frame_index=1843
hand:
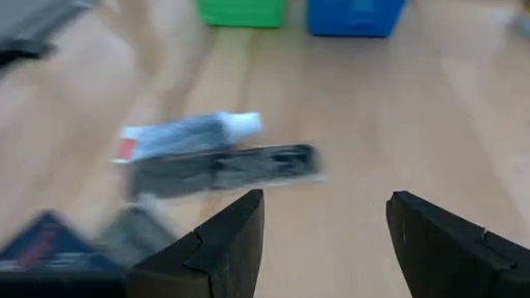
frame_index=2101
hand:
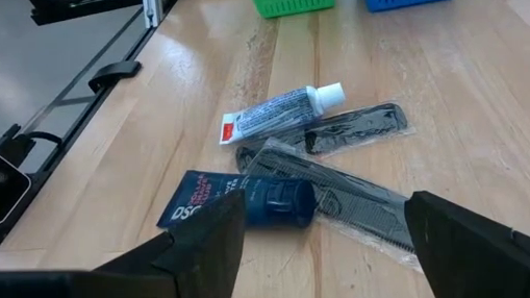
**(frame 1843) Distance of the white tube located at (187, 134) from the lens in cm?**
22.8

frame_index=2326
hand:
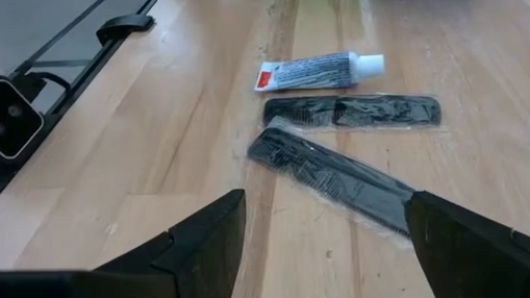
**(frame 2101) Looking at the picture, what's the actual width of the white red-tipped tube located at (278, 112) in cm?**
2.6

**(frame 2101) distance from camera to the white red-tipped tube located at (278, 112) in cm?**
25.2

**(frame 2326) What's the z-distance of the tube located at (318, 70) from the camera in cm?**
25.3

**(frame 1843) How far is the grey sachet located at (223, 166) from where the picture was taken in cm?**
22.8

